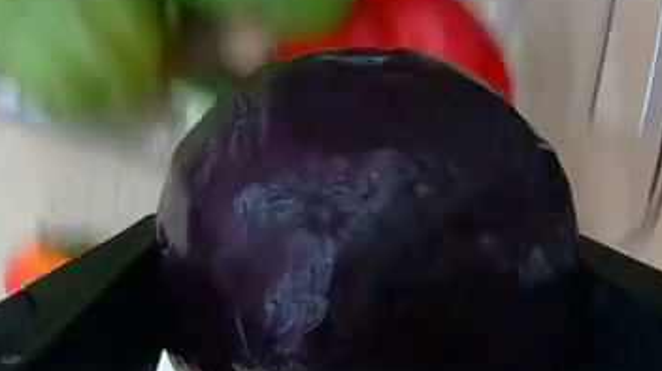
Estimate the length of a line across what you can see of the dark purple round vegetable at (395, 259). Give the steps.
True size ≈ 5.6 cm
Endpoints: (165, 259), (576, 259)
Size in the image = 576 - 165 = 411 px
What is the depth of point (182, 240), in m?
0.084
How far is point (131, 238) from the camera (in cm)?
9.2
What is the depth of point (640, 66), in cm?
27.5
